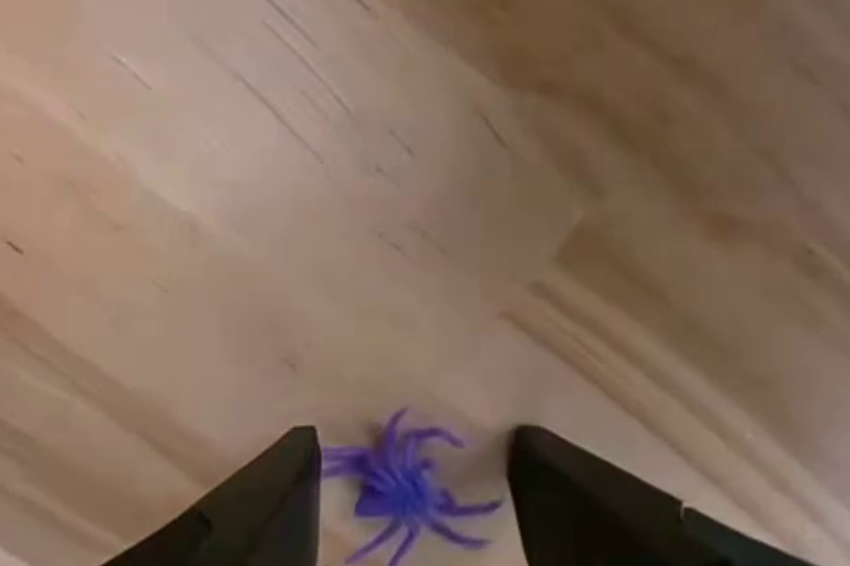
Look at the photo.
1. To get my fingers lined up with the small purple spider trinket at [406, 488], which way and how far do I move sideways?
0.004 m left
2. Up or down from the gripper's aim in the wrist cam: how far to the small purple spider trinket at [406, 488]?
0.005 m down
